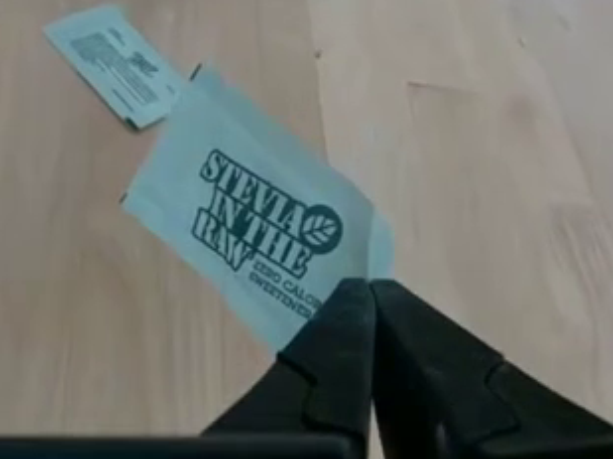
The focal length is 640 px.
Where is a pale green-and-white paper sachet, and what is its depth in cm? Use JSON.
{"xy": [252, 209], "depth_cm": 12.6}
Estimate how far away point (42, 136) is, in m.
0.232
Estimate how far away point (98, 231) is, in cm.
21.8
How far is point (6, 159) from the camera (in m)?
0.222
